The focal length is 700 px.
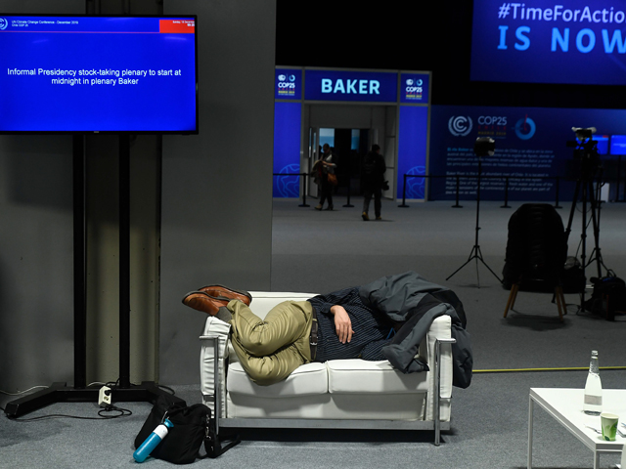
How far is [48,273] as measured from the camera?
166 inches

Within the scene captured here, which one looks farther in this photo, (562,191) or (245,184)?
(562,191)

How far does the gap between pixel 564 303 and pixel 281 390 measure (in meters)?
4.10

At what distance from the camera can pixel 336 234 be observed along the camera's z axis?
1161 cm

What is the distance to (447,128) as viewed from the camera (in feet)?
58.4

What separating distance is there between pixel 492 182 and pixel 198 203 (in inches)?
586

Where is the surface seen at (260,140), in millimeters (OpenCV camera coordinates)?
(-325, -586, 4375)

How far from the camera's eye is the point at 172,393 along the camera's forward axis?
13.9ft

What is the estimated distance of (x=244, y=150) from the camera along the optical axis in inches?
172

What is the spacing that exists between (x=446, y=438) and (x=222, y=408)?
46.1 inches

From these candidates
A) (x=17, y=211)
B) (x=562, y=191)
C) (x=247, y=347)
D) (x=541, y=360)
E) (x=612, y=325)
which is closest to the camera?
(x=247, y=347)

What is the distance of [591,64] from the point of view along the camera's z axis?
18141 mm

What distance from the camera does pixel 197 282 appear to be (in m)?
4.38

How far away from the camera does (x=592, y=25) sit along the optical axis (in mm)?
17828

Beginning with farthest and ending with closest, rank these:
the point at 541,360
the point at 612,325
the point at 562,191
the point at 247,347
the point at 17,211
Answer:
the point at 562,191
the point at 612,325
the point at 541,360
the point at 17,211
the point at 247,347

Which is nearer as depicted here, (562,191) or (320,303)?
(320,303)

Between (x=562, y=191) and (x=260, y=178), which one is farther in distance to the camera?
(x=562, y=191)

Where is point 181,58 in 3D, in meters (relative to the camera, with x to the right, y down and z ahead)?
(-0.73, -0.97, 3.88)

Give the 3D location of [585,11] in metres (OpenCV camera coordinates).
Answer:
(6.85, -5.62, 17.70)

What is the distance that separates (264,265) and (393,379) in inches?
51.3

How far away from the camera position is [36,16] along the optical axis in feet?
12.4

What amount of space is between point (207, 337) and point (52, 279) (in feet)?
4.32

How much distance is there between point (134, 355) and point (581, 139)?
480 cm
